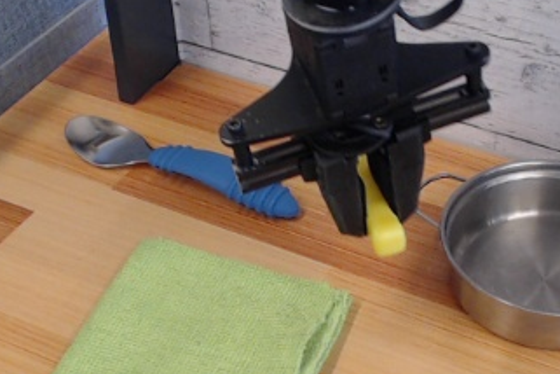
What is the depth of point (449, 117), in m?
0.403
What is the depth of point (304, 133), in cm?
38.7
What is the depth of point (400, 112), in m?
0.391
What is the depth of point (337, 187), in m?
0.396
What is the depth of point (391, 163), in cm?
40.5
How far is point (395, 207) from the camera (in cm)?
42.7
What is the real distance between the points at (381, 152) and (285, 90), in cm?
5.1
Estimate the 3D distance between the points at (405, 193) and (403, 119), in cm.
3.4
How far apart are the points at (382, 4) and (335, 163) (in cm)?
6.7
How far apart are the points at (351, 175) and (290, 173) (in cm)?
2.3
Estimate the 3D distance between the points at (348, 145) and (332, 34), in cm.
6.1
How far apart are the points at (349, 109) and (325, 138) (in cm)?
1.9
